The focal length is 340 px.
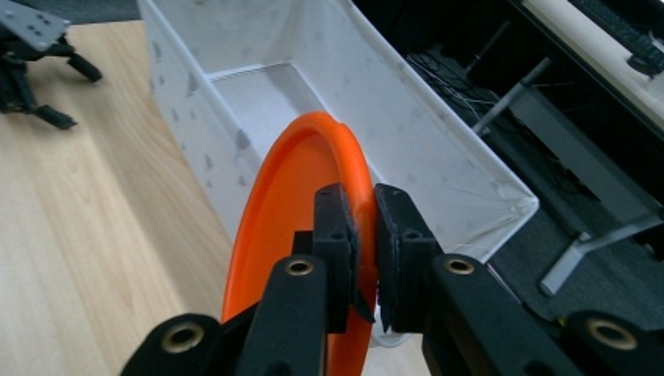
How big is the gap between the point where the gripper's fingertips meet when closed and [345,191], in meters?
0.007

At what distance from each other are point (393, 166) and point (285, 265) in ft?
1.654

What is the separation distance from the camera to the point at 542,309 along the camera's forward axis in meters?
1.432

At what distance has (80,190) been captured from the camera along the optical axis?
0.419 meters

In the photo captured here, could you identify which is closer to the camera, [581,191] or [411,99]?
[411,99]

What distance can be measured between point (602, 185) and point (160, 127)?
5.764 ft

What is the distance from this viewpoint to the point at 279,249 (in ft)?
0.711

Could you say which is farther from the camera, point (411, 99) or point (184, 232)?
point (411, 99)

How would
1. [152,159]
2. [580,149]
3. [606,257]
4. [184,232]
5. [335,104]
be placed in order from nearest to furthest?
[184,232]
[152,159]
[335,104]
[580,149]
[606,257]

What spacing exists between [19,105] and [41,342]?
0.890 feet

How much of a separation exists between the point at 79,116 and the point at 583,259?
6.647 ft

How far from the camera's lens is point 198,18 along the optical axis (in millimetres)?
487

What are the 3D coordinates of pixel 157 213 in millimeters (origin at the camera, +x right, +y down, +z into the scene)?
(-223, 34, 435)

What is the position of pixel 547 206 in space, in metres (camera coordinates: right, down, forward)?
(1.111, 0.094, 1.742)

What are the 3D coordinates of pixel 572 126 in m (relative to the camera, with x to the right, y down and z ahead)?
(1.079, -0.276, 1.514)

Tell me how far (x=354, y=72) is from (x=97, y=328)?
18.83 inches

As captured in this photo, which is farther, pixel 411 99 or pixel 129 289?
pixel 411 99

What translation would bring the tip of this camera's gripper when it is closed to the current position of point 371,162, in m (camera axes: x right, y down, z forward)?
(0.062, -0.051, 0.485)

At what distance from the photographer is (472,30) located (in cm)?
198.9

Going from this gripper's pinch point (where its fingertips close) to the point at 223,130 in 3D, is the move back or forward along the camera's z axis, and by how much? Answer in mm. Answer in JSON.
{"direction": "forward", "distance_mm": 211}

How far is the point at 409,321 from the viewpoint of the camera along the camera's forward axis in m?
0.080

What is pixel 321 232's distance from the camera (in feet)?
0.268

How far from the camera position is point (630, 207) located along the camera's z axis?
1.443 m

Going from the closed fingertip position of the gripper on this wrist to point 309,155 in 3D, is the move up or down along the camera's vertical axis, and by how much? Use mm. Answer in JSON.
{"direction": "up", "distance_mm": 25}

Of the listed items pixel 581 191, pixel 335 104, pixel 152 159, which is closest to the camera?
pixel 152 159

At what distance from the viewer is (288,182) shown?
0.216m

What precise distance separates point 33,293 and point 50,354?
67 mm
